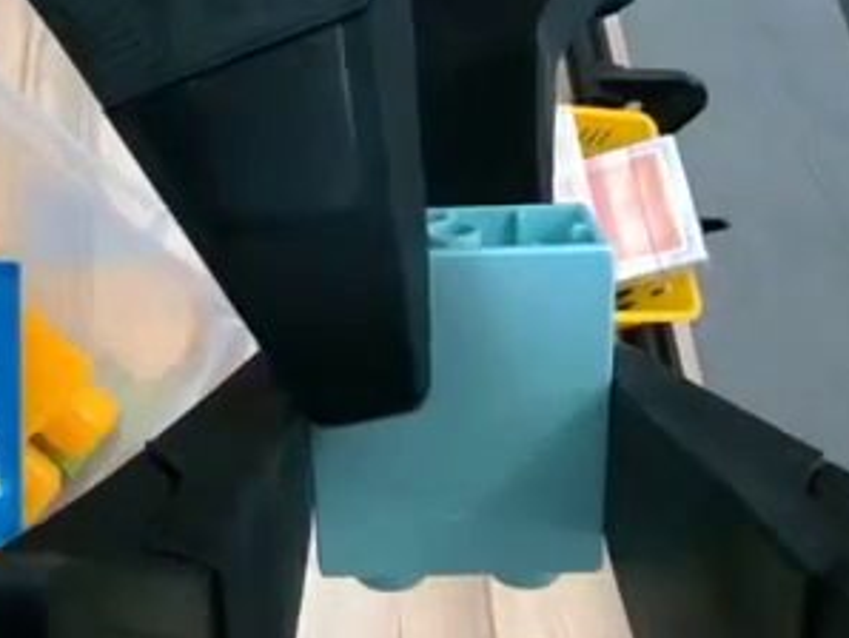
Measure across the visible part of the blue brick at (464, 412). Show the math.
Actual size ≈ 3.8 cm
Edges: (464, 209), (464, 571)
Apparent size = 571 − 209 = 362 px
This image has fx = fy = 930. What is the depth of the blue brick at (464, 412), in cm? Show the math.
Depth = focal length × actual size ÷ apparent size = 930 × 3.8 ÷ 362 = 9.8 cm
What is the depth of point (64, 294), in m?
0.365
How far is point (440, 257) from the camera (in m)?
0.089
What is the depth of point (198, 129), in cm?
8.3
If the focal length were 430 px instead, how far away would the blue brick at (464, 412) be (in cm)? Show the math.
Depth = focal length × actual size ÷ apparent size = 430 × 3.8 ÷ 362 = 4.5 cm
